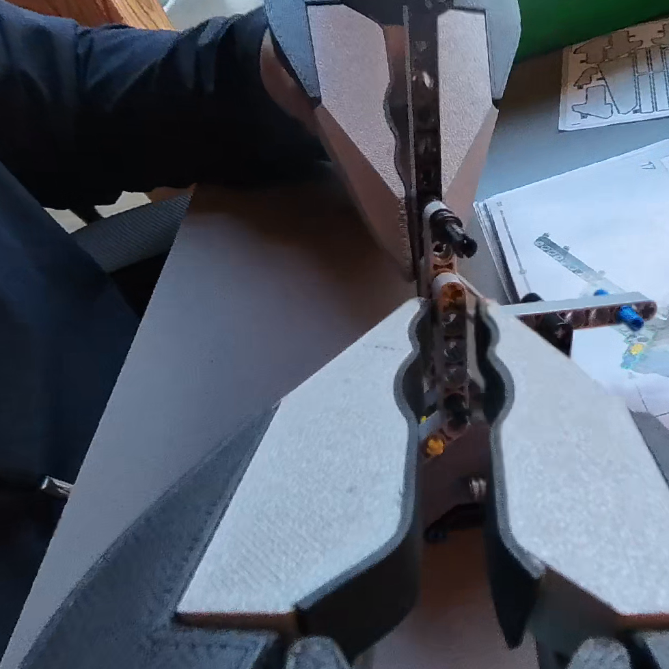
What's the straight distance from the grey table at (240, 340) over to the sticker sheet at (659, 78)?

0.289 m

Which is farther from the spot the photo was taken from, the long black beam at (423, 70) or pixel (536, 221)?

pixel (536, 221)

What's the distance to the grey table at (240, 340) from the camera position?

0.301 m

